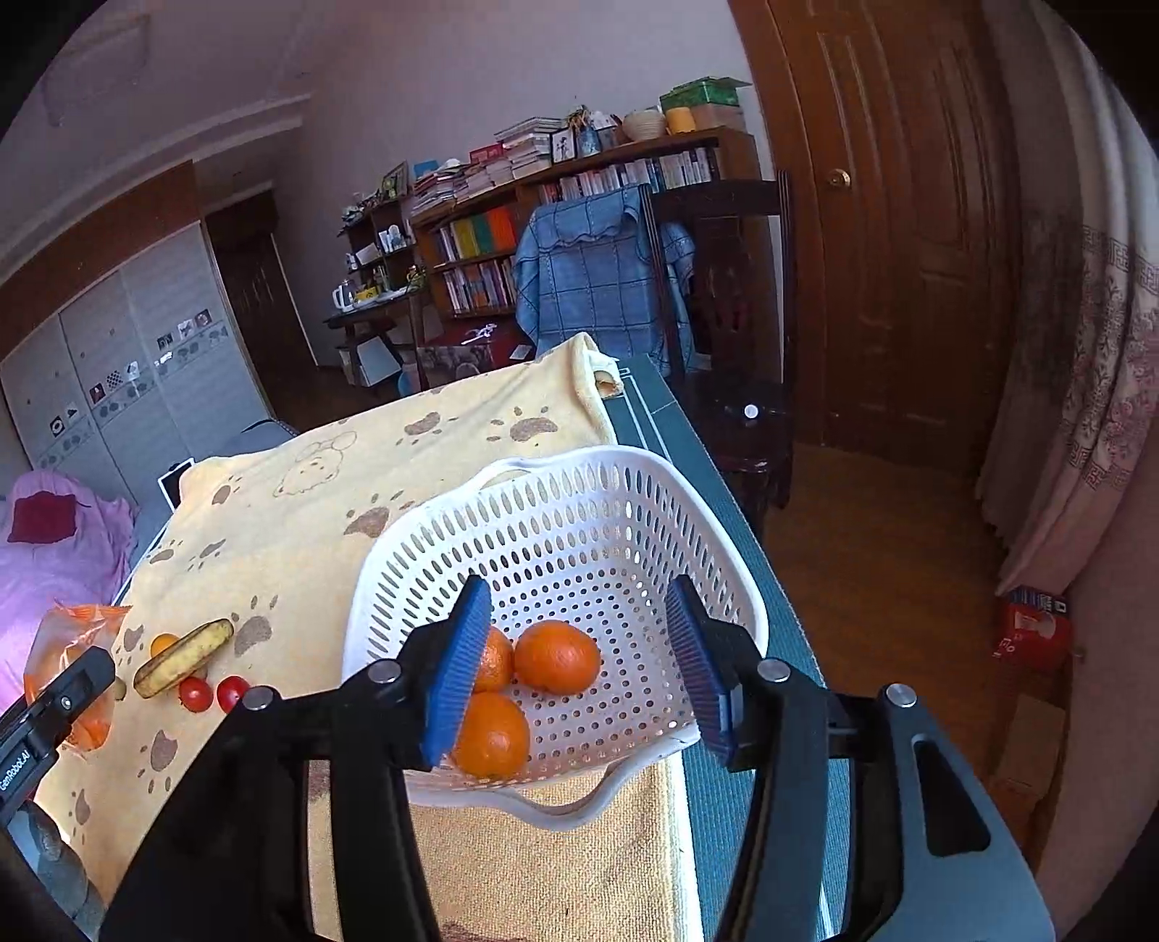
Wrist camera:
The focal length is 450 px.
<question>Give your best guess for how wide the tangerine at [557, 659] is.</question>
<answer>Approximately 4.1 centimeters</answer>
